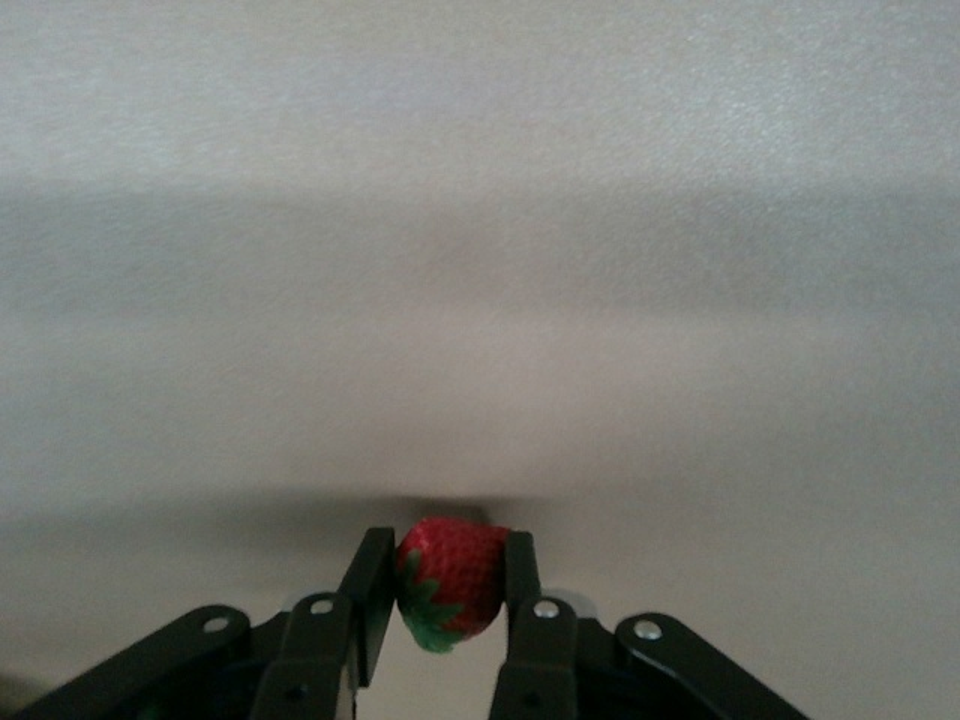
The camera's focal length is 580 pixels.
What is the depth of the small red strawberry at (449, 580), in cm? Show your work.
Physical size ≈ 3.3 cm
Opposite edges: (444, 652), (454, 517)
Size in pixels = √((454 - 444)² + (652 - 517)²) = 135 px
Depth = focal length · physical size / size in pixels = 580 · 3.3 / 135 = 14.2 cm
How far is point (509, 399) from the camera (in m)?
0.160
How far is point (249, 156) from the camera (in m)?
0.140
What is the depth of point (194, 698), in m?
0.102
